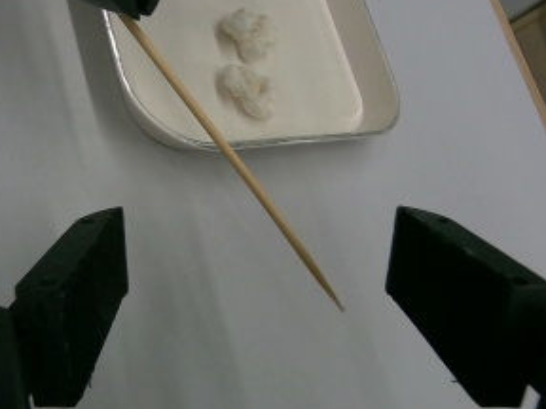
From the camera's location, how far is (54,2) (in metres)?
0.139

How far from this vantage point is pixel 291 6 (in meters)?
0.217

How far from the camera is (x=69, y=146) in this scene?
128 millimetres

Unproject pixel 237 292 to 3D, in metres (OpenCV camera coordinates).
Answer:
(-0.013, 0.032, 0.151)

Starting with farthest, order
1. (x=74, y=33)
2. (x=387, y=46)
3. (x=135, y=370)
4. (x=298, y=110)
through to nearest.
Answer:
(x=387, y=46)
(x=298, y=110)
(x=74, y=33)
(x=135, y=370)

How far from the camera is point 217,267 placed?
0.149 m

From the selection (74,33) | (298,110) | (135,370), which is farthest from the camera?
(298,110)

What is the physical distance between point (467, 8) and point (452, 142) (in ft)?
0.510

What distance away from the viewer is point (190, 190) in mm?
151

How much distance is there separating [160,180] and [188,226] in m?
0.019

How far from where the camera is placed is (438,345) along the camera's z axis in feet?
0.270

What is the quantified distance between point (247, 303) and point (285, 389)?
3.4cm

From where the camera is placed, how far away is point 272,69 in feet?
0.637

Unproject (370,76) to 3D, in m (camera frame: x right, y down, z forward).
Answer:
(0.051, -0.068, 0.227)

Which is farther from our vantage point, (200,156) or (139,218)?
(200,156)

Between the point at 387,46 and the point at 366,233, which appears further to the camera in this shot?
the point at 387,46

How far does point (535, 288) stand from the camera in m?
0.065

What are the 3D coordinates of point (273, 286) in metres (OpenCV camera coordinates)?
(0.000, 0.032, 0.162)

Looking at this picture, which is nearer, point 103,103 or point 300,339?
point 103,103

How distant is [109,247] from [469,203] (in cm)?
24.5

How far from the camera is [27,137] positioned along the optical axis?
4.73 inches

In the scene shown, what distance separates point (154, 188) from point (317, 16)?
146 mm

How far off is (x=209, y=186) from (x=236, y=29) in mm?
71
